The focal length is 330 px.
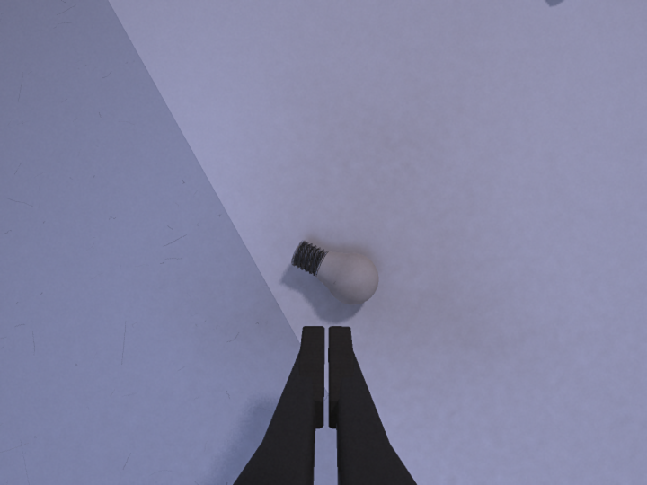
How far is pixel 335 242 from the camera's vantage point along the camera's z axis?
0.561 ft

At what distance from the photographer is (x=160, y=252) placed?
18.2cm

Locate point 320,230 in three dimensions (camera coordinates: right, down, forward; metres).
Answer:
(-0.002, -0.006, 0.173)

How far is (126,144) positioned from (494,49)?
217mm

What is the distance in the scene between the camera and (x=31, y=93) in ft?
0.693

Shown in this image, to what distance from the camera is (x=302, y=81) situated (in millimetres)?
190

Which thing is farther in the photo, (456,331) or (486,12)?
(486,12)

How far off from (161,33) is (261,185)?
4.86 inches

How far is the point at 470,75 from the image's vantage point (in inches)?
7.03

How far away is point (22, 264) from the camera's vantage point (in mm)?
190

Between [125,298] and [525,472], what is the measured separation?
0.211m

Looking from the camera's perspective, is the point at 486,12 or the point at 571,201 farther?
the point at 486,12

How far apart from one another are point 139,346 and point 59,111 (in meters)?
0.156

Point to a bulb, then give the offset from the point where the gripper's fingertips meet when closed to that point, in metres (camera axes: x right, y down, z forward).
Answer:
(339, 272), offset (0.006, -0.017, 0.041)

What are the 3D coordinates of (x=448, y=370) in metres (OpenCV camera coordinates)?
(0.059, 0.060, 0.154)

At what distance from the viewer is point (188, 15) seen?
0.207 m

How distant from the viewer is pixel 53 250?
0.622ft
